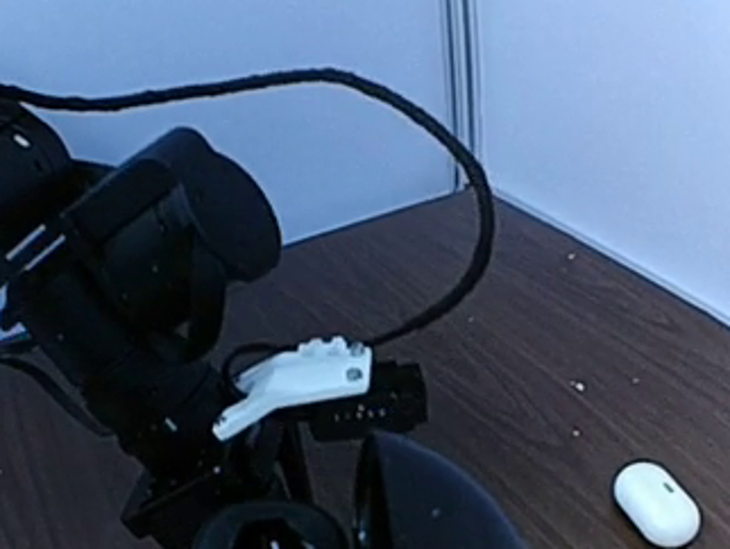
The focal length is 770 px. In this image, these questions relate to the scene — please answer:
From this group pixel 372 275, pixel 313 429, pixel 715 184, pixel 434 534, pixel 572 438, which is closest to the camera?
pixel 434 534

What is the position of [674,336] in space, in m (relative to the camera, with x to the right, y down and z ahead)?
(0.268, 0.049, 0.630)

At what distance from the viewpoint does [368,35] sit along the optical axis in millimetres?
851

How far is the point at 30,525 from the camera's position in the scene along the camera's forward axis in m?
0.472

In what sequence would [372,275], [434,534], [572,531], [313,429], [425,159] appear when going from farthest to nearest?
[425,159] → [372,275] → [572,531] → [313,429] → [434,534]

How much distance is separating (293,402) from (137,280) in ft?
0.291

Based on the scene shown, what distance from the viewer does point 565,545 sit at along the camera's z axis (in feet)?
1.453

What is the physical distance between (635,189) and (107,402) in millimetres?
579

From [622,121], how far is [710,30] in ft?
0.485

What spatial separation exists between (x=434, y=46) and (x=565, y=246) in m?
0.298

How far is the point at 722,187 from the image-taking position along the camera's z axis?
0.639 meters

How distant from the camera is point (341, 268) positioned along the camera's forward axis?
0.767 m

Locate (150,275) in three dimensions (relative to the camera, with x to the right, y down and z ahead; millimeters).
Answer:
(-84, 0, 294)

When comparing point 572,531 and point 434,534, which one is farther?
point 572,531

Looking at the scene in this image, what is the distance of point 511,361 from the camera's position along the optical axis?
2.009 ft

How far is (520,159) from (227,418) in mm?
637

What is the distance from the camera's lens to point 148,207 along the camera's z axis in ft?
0.947

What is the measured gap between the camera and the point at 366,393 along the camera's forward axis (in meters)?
0.332

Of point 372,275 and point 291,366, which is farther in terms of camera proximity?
point 372,275

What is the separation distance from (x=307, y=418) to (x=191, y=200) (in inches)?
4.59

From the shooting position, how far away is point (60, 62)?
0.682 m

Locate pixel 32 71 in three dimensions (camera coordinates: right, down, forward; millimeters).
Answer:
(-311, -199, 671)

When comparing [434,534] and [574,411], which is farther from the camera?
[574,411]
